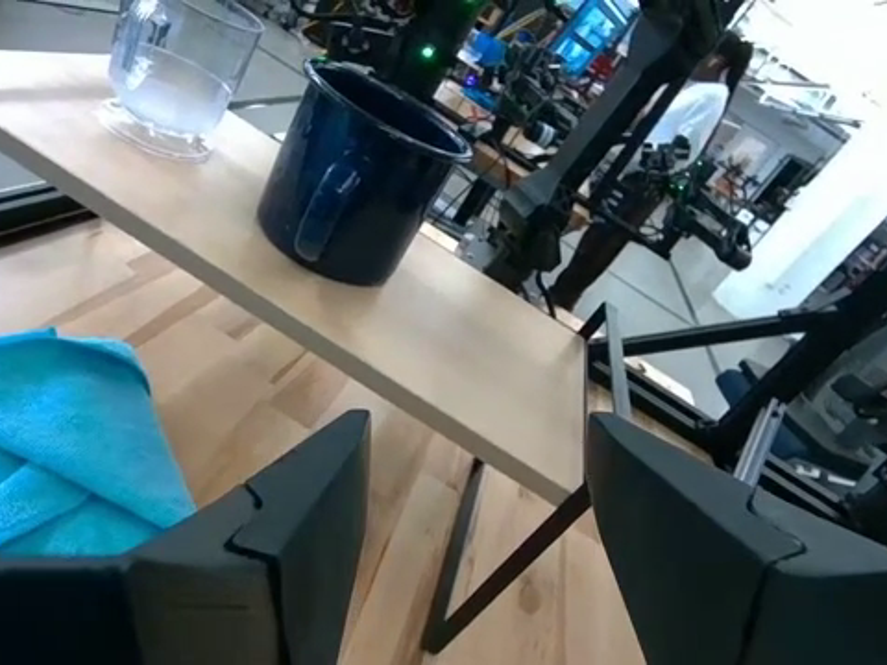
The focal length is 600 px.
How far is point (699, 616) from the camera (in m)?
0.069
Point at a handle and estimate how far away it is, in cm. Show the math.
Pixel: (339, 183)
Endpoints: (301, 257), (348, 163)
Size in the image = sqrt((348 - 301)^2 + (257 - 163)^2) = 105 px
Physical size ≈ 5.3 cm
Depth = focal length * physical size / size in the image = 600 * 5.3 / 105 = 30.3 cm
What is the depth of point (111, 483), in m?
0.305
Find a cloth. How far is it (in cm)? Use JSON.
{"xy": [6, 460], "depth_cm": 29.5}
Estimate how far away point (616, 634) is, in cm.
44.0
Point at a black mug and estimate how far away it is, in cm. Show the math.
Pixel: (370, 150)
Endpoints: (284, 142), (422, 216)
Size in the image = sqrt((422 - 284)^2 + (216 - 142)^2) = 157 px
Physical size ≈ 8.0 cm
Depth = focal length * physical size / size in the image = 600 * 8.0 / 157 = 30.6 cm
